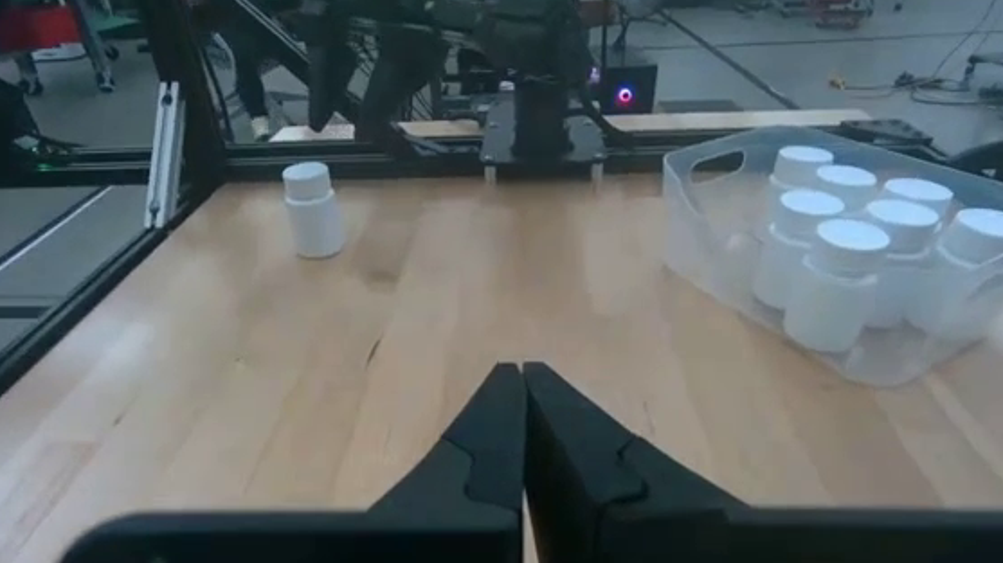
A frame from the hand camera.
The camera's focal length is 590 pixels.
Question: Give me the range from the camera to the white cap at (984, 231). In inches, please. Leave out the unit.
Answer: 12.6

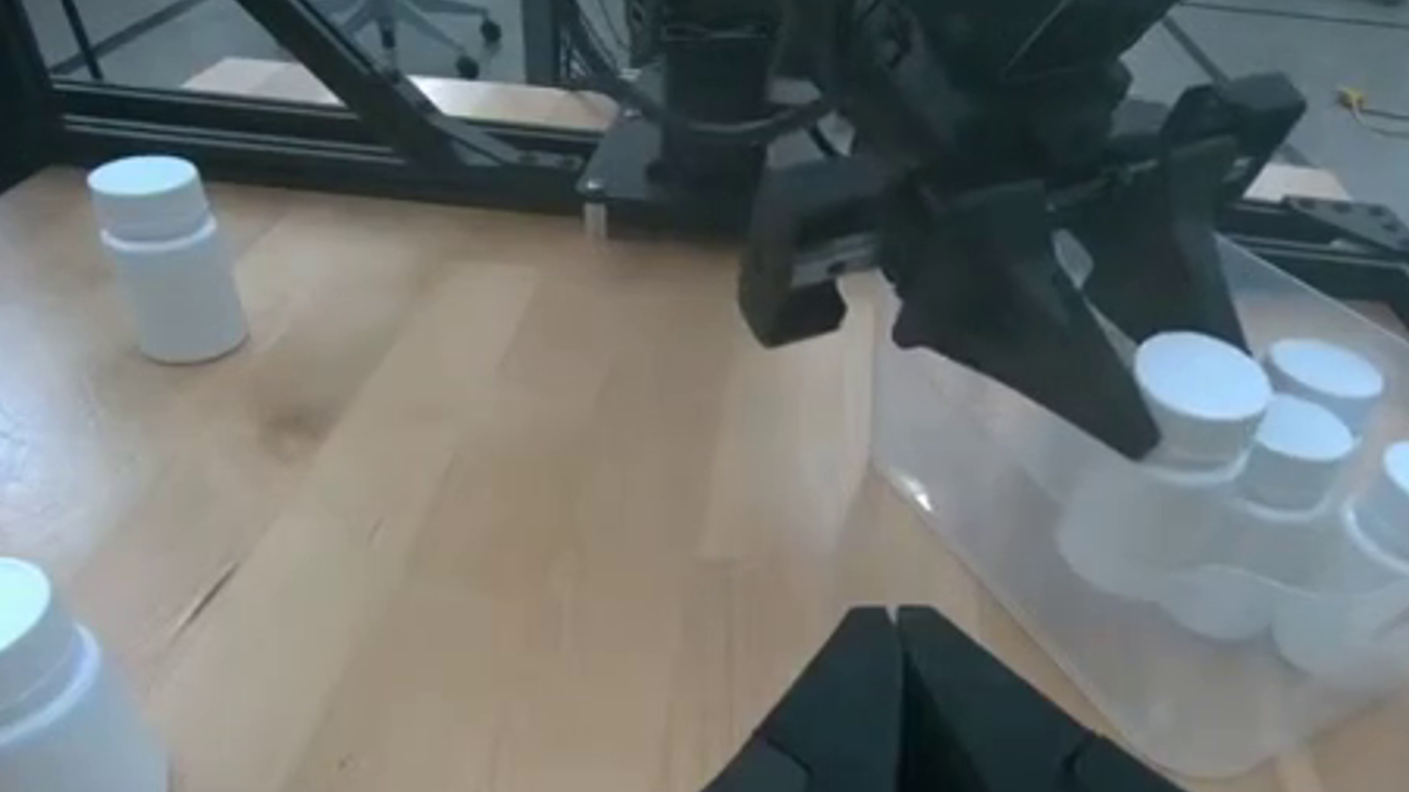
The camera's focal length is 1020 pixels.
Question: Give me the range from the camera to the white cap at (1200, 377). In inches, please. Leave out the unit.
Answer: 10.8

